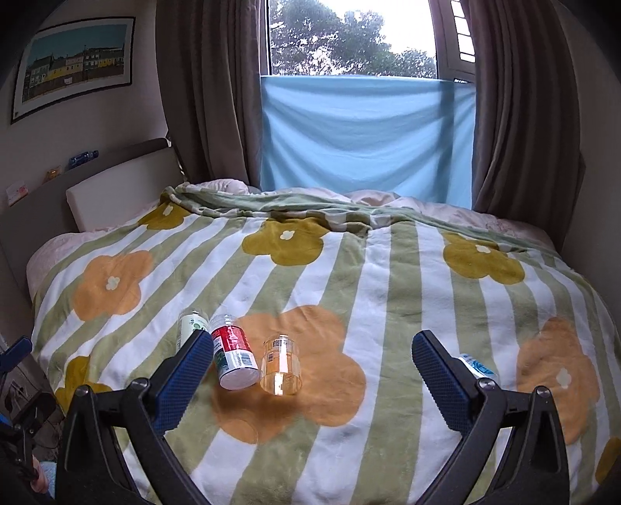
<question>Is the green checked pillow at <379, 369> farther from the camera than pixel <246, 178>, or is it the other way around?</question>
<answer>This image doesn't seem to have a green checked pillow in it.</answer>
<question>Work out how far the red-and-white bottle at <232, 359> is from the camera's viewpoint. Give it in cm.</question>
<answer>31.6 cm.</answer>
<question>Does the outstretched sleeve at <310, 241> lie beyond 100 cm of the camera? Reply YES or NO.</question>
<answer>This photo doesn't show any outstretched sleeve.</answer>
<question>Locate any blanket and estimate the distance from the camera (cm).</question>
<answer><349, 280>, 53.2 cm</answer>
